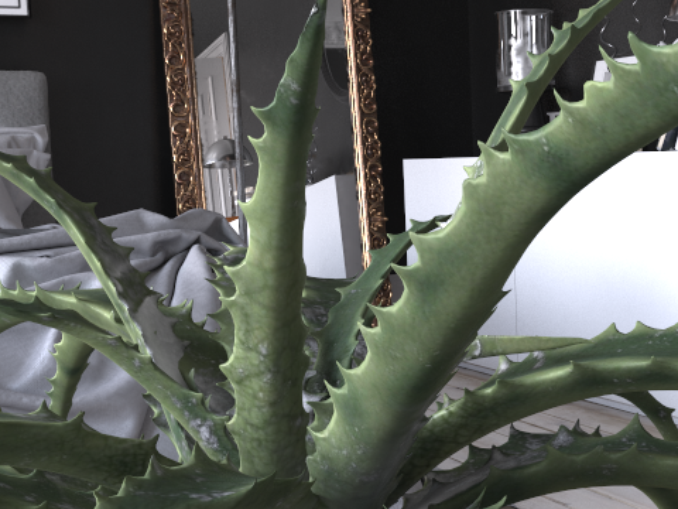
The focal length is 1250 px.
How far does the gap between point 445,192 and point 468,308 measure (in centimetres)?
498

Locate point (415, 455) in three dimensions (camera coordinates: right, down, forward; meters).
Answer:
(0.02, 0.05, 0.32)

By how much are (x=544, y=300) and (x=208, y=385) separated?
167 inches

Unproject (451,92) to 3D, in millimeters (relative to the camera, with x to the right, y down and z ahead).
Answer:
(559, -805, 6216)

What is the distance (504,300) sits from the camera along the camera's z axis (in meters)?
4.81

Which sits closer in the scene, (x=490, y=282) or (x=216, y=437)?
(x=490, y=282)

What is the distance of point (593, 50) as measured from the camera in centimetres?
526

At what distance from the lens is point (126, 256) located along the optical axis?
41cm

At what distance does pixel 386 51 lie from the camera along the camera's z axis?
6065mm

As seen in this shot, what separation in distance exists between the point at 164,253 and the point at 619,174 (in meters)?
1.67

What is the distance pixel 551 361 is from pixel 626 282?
12.7 ft

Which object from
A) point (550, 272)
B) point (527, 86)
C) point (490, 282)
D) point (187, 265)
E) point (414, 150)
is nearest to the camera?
point (490, 282)

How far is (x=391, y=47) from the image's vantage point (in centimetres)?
608

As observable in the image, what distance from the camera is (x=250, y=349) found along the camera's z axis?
31 centimetres

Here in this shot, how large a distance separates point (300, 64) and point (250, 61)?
5.52 m

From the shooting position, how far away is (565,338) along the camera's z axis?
0.96ft

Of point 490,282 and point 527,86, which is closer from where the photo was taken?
point 490,282

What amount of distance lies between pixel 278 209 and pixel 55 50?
538 centimetres

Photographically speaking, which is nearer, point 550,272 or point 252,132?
point 550,272

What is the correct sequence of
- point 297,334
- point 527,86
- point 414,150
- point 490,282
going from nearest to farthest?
1. point 490,282
2. point 297,334
3. point 527,86
4. point 414,150

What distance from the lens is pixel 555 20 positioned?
551 cm

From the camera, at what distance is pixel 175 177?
5528mm

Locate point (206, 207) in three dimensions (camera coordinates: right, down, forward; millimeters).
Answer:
(-572, -207, 5596)
